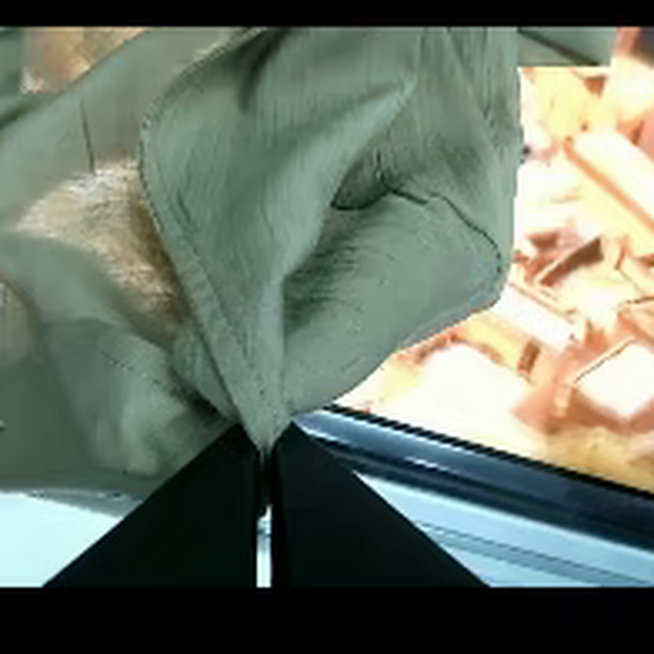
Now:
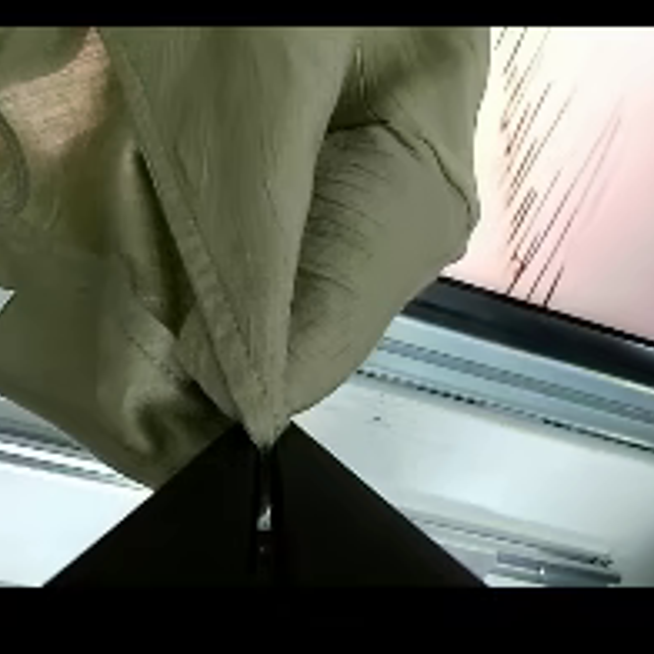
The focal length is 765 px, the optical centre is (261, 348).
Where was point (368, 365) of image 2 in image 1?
hidden
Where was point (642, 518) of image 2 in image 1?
out of view
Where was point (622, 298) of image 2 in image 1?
out of view
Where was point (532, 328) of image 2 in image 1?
[632, 509]
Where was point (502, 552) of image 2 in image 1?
out of view
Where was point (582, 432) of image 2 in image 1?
out of view
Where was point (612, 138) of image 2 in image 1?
out of view
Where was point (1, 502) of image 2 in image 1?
out of view
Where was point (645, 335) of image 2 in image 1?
out of view
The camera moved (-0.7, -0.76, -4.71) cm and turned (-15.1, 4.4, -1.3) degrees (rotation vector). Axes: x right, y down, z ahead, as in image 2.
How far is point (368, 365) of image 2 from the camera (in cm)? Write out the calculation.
Match in image 1: hidden, so can't triangulate
Depth ≈ 41.4 cm
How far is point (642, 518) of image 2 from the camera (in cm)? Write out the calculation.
Match in image 1: out of view, so can't triangulate
Depth ≈ 47.4 cm
